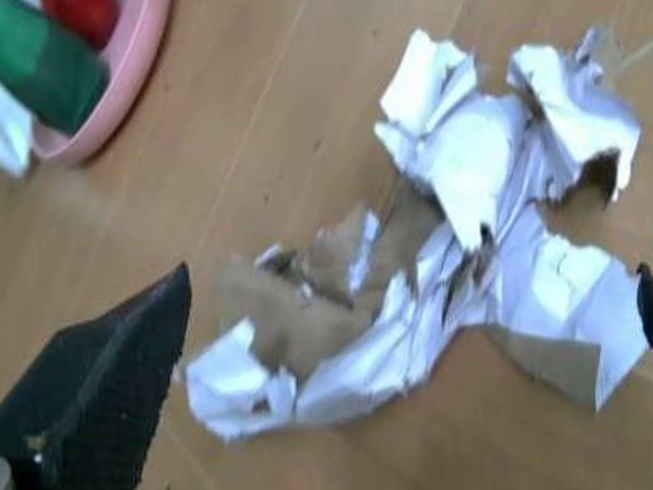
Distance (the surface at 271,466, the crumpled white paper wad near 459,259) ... 13.5 cm
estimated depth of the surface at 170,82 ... 47.9 cm
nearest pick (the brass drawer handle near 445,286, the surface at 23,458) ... no brass drawer handle in view
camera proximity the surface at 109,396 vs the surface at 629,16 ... the surface at 109,396
